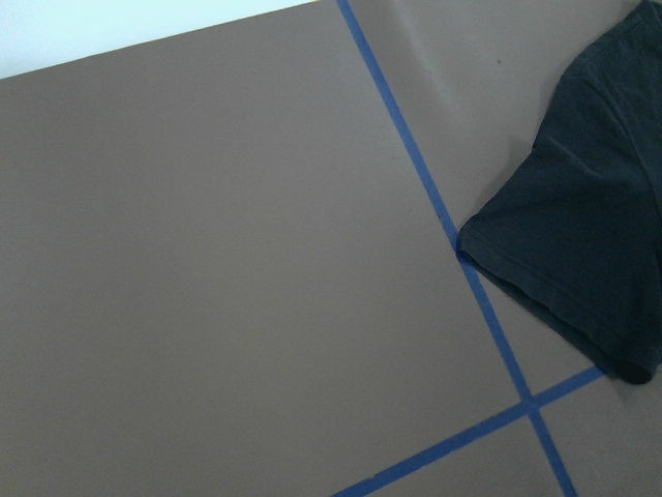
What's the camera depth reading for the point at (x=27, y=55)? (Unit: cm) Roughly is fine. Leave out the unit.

40

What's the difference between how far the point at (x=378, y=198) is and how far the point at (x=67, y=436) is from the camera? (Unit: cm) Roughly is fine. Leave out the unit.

8

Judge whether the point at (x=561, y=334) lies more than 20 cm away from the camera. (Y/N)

Y

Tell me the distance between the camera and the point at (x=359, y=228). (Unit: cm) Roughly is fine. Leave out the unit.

39

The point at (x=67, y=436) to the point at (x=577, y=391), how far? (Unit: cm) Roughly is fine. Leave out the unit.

38

